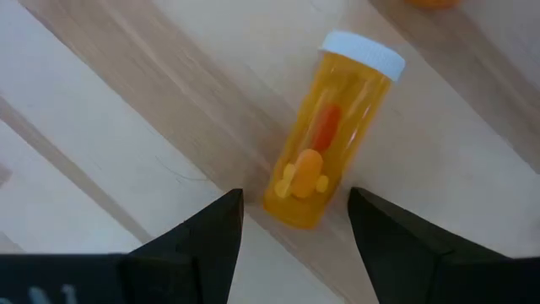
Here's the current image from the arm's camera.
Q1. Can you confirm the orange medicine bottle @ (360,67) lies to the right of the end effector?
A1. yes

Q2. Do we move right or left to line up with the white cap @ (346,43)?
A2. right

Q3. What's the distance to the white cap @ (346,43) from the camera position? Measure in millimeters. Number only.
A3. 84

